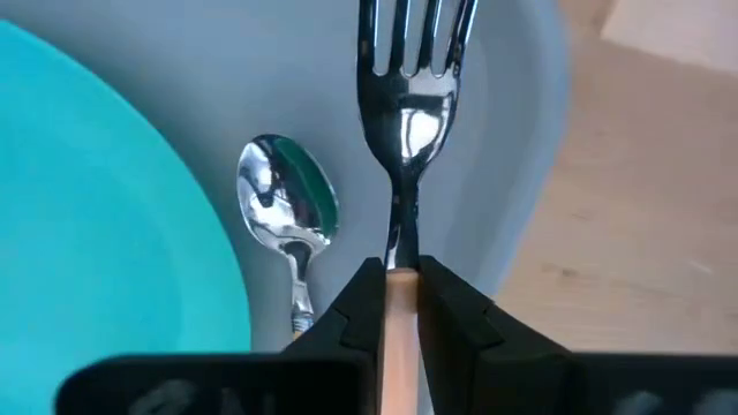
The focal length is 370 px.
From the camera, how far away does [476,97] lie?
151 mm

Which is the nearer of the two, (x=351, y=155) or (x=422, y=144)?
(x=422, y=144)

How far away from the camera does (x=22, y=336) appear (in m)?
0.209

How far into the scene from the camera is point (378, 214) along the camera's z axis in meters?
0.177

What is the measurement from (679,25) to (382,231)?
14.7 centimetres

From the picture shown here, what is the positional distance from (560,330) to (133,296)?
0.228 meters

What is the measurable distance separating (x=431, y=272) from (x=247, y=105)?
11.5 centimetres

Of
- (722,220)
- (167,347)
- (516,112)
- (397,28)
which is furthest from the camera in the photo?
(167,347)

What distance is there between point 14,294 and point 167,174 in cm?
12.7

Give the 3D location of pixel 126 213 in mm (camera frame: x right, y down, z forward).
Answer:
(-115, 3, 175)

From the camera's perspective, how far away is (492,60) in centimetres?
14.4

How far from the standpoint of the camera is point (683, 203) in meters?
0.170

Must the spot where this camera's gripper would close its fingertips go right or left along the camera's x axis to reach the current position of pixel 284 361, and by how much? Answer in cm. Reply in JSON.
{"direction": "left", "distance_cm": 1.8}

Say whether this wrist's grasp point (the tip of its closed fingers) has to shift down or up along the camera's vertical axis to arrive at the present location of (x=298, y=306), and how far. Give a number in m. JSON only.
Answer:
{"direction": "down", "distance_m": 0.032}

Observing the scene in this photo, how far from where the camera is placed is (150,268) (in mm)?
185

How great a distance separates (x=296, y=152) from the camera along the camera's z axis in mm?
153

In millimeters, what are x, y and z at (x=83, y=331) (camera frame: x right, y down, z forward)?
(-159, 69, 205)

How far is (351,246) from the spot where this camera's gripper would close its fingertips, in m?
0.077

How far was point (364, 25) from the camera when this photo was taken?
0.088 m

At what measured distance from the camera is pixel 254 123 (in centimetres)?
16.3

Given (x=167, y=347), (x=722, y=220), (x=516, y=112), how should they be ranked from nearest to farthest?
(x=516, y=112) → (x=722, y=220) → (x=167, y=347)

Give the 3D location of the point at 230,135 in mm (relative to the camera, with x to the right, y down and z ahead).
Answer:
(-62, -32, 166)

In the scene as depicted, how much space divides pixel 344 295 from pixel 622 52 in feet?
0.502

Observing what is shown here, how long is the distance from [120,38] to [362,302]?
157 mm

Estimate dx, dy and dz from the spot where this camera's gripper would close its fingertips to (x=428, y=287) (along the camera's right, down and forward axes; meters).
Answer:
(0.003, 0.000, -0.023)

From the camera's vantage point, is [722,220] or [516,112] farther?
[722,220]

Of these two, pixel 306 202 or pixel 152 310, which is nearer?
pixel 306 202
